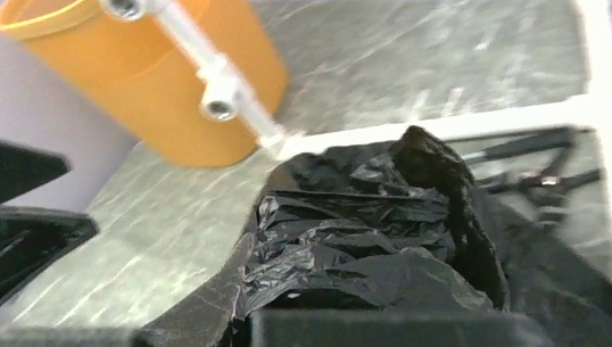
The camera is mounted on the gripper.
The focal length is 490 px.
From the camera's viewpoint, the closer of the surface at [610, 125] and the surface at [240, 113] is the surface at [610, 125].
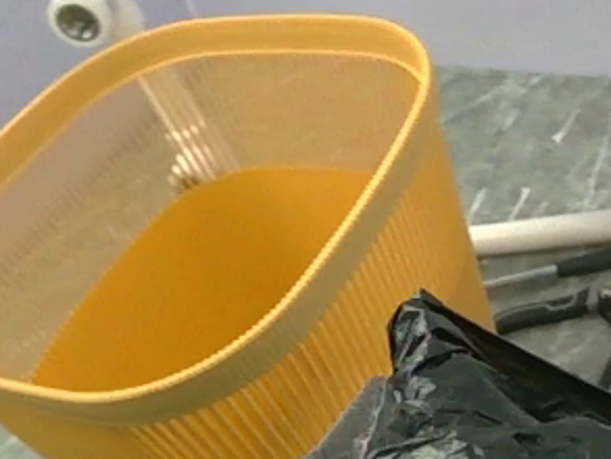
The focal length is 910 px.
From the camera's viewpoint, the closer of the surface at [336, 23] and the surface at [561, 153] is the surface at [336, 23].
